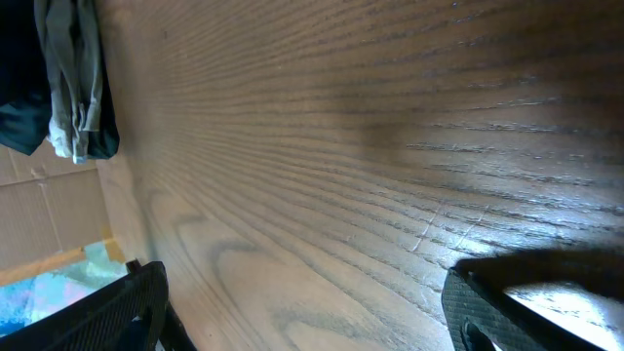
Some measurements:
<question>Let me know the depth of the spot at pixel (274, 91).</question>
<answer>0.146 meters</answer>
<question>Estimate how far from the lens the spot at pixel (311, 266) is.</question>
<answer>0.152 meters</answer>
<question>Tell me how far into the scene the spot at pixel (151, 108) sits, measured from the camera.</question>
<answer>0.315 meters</answer>
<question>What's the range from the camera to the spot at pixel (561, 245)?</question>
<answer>0.072 meters</answer>
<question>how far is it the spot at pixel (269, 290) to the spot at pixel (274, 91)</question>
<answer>0.120 meters</answer>
